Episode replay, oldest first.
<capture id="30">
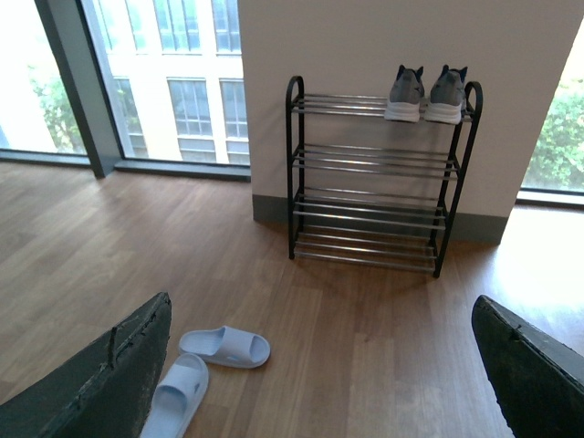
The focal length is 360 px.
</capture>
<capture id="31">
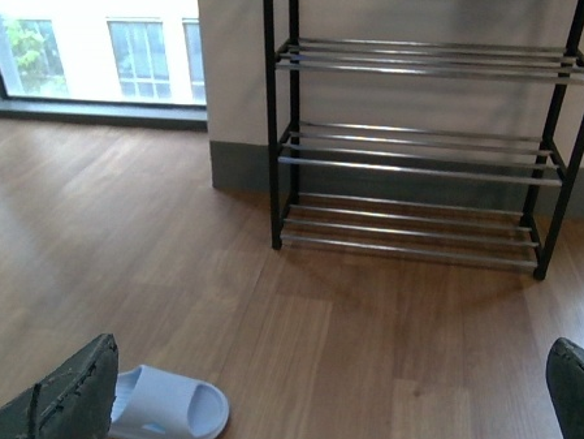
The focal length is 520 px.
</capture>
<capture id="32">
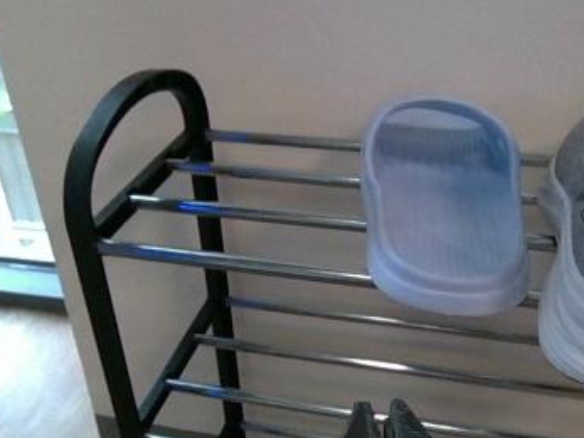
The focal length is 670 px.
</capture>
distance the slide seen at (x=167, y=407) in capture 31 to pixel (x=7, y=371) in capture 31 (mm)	290
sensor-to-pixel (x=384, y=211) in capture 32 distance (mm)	372
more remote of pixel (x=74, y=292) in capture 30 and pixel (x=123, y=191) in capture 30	pixel (x=123, y=191) in capture 30
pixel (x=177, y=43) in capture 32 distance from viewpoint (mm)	548
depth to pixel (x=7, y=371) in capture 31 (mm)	767
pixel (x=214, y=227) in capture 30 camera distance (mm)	1298
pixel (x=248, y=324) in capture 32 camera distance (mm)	682
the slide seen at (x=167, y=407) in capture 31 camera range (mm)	658
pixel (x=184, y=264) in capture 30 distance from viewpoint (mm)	1122
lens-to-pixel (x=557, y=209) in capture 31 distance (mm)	868
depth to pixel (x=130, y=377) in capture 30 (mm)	78
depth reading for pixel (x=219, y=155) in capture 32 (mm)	586
